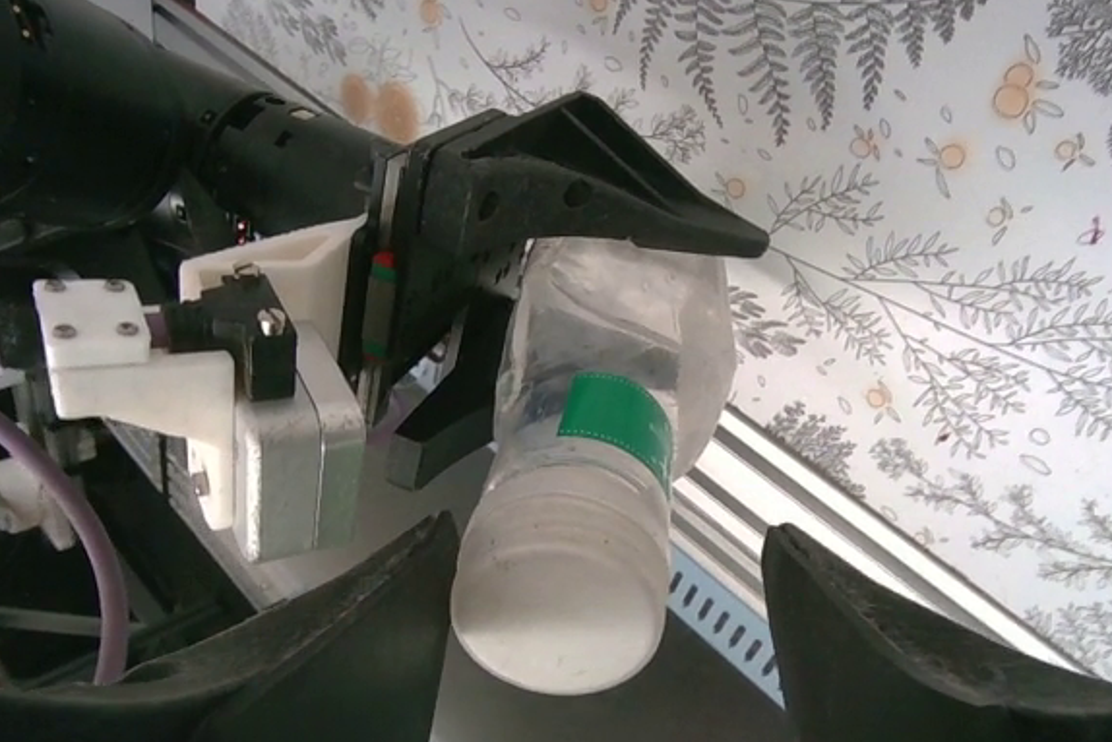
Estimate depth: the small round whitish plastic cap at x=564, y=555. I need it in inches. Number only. 5.2
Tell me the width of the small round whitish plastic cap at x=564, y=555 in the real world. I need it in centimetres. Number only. 3.8
